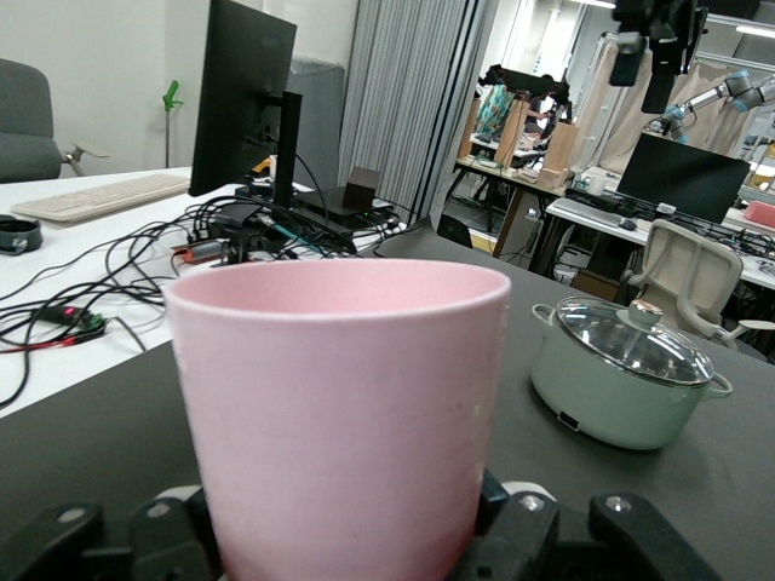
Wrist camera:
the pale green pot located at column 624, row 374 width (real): 25.8 cm
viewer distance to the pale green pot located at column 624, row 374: 62.8 cm
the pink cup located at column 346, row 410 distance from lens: 7.3 cm
